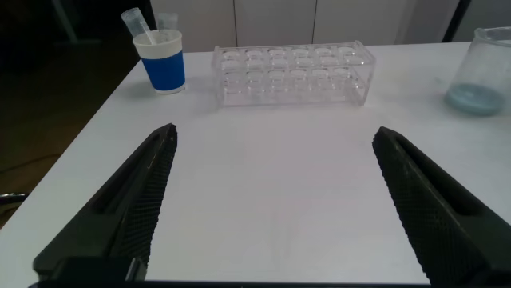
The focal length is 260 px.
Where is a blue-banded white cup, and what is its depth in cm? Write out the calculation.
Position in the image: (160, 55)
Opposite edges: (156, 30), (161, 92)
Apparent size = sqrt((161 - 156)**2 + (92 - 30)**2) = 62 px
Real size ~ 10.4 cm
Distance from the camera = focal length * real size / apparent size = 260 * 10.4 / 62 = 43.6 cm
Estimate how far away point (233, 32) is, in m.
1.339
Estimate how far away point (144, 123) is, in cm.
39.4
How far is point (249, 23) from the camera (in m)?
1.316
